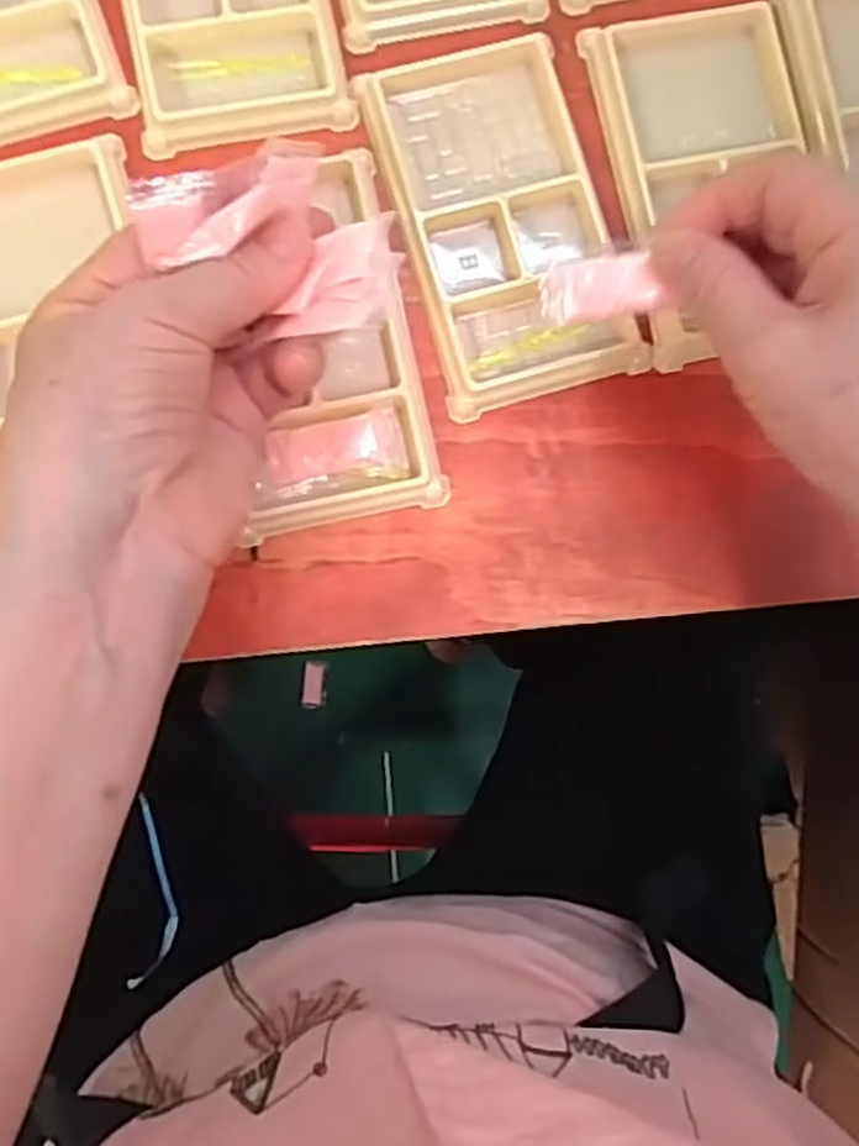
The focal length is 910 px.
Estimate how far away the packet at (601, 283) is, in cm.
30.7
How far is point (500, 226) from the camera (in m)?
0.340
